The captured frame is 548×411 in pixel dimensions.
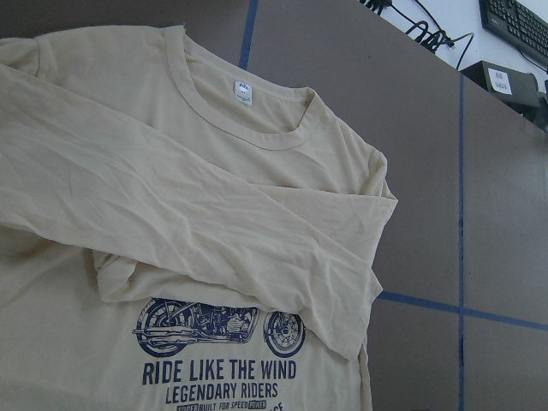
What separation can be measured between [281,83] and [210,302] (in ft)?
0.849

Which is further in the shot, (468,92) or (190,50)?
(468,92)

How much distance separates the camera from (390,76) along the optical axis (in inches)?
22.75

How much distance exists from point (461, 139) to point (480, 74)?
0.864 ft

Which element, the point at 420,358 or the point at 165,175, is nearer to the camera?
the point at 165,175

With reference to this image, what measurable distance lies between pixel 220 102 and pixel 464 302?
0.448 meters

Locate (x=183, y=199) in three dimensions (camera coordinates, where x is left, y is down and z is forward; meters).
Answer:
(0.083, -0.007, 0.366)

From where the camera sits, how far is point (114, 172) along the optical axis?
0.337m

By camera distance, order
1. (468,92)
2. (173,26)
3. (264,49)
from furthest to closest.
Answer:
(468,92), (264,49), (173,26)

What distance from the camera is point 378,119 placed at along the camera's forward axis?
21.49 inches

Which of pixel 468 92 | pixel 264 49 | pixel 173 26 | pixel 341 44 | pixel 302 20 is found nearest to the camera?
pixel 173 26

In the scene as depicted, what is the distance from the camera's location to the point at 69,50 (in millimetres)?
337

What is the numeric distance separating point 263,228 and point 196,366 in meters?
0.144

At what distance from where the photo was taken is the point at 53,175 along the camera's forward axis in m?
0.309

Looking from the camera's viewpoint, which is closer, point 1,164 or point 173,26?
point 1,164

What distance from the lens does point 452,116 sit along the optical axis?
2.135 feet

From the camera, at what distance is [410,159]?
22.44 inches

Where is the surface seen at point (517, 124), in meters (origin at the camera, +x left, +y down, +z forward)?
(-0.475, -0.163, 0.775)

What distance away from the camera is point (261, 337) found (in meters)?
0.388

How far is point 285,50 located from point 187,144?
7.22 inches

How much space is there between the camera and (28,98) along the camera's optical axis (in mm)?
312

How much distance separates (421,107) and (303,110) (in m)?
0.235

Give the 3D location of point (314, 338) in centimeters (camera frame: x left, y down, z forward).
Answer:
(-4.3, 13.9, 42.4)
